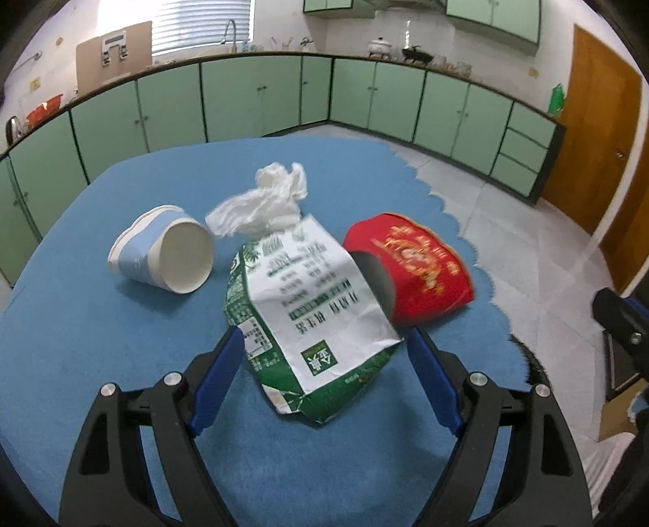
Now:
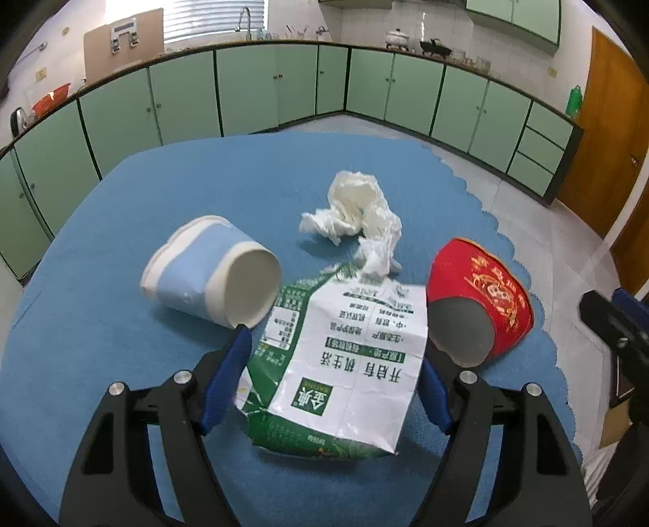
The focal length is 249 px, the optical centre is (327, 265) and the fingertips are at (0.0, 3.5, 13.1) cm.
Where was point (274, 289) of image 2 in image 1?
[208, 260]
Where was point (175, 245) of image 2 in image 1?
[135, 228]
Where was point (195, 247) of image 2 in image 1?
[149, 228]
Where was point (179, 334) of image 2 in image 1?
[133, 301]
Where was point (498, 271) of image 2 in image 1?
[424, 239]
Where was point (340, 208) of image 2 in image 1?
[264, 189]
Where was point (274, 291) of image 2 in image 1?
[209, 262]
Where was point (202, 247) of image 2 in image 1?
[154, 227]
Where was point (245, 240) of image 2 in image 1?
[182, 217]
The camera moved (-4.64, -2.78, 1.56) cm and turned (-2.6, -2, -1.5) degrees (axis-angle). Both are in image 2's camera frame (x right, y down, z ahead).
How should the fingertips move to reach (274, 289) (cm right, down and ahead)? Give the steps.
Match in image 1: (208, 260)
Lens distortion: too large to triangulate
Estimated depth ≈ 15.5 cm
Right of the camera = (x - centre x) · depth / focal length = (274 - 327) · 15.5 / 249 = -3.3 cm
Down from the camera = (y - centre y) · depth / focal length = (289 - 265) · 15.5 / 249 = 1.5 cm
From the fingertips = (right, down, depth) - fingertips = (-3.3, 1.5, 15.5) - (0.0, 3.5, 13.1) = (-3.3, -2.0, 2.4) cm
Is that point where the fingertips would close? no
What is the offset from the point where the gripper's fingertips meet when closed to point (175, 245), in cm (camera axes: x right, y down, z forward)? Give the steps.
Match in image 1: (135, 228)
Lens distortion: too large to triangulate
Estimated depth ≈ 14.3 cm
Right of the camera ≈ -10.1 cm
Down from the camera ≈ -1.4 cm
From the fingertips = (right, down, depth) - fingertips = (-10.1, -1.4, 14.3) - (0.0, 3.5, 13.1) = (-10.1, -4.9, 1.2) cm
Is that point where the fingertips would close? no
